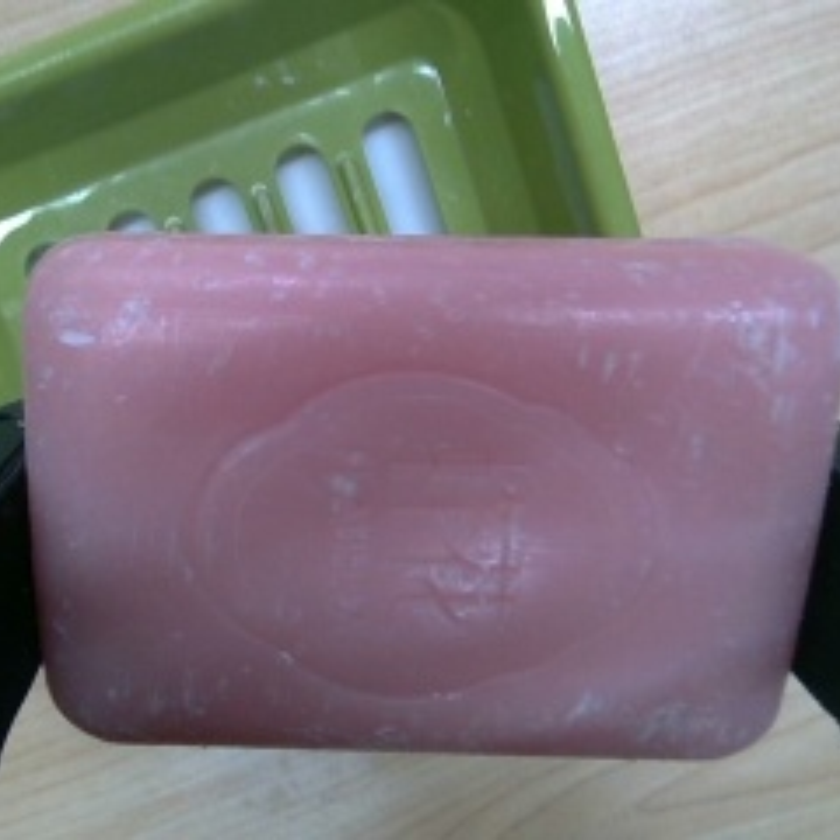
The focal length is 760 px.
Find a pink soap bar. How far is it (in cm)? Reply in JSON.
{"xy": [432, 463], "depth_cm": 6.5}
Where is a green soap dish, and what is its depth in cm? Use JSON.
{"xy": [131, 131], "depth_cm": 13.6}
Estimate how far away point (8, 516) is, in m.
0.072
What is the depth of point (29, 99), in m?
0.119
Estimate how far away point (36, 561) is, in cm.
7.3
